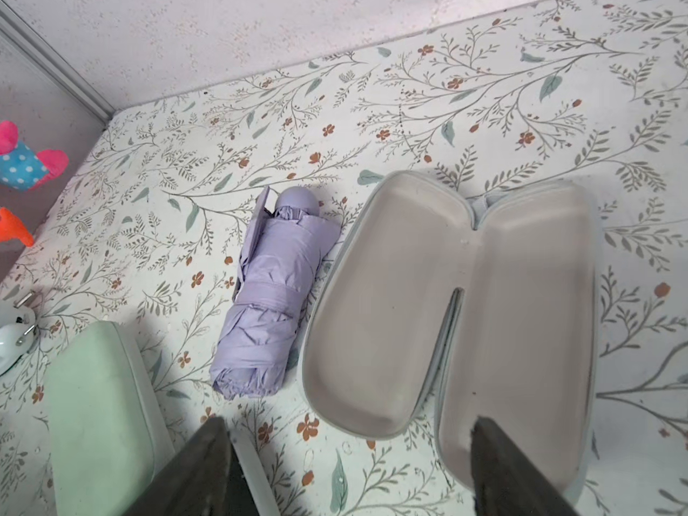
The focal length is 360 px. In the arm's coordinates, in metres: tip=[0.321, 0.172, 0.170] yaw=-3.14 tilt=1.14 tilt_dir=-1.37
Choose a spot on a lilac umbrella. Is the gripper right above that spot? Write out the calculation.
Lilac umbrella: pixel (290, 239)
Spot straight below the gripper: (457, 487)
Gap right in the image ≈ -0.102 m
Gap up in the image ≈ 0.160 m
Image right, in the arm's axes = (cos(yaw), sin(yaw)) = (cos(-3.14), sin(-3.14)) = (-1.000, -0.002)
Image up, in the arm's axes = (-sin(yaw), cos(yaw)) = (0.002, -1.000)
Move = gap right × image right + gap up × image up = -0.102 × (-1.000, -0.002) + 0.160 × (0.002, -1.000) = (0.102, -0.160) m
New position = tip + move = (0.321, 0.172) + (0.102, -0.160) = (0.423, 0.012) m
Length of the move = √(0.102² + (-0.160)²) = 0.190 m
Lined up (within 0.02 m)? 0.190 ≥ 0.02, so no
